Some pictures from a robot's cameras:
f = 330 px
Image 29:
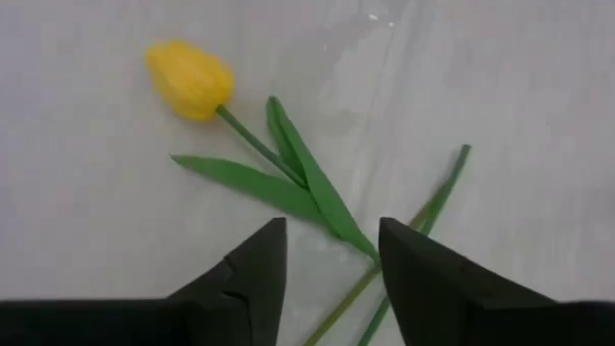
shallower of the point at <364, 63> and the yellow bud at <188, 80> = yellow bud at <188, 80>
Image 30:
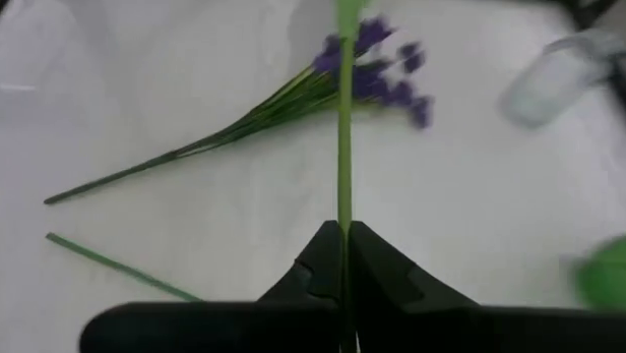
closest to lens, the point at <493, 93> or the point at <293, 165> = point at <293, 165>
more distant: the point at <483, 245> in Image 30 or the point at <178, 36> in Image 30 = point at <178, 36> in Image 30
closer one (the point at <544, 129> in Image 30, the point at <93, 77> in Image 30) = point at <93, 77> in Image 30
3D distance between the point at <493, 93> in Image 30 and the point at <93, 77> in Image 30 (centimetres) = 43.7
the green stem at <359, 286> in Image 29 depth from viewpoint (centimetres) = 18.5
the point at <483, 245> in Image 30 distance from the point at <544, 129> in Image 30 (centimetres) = 18.6
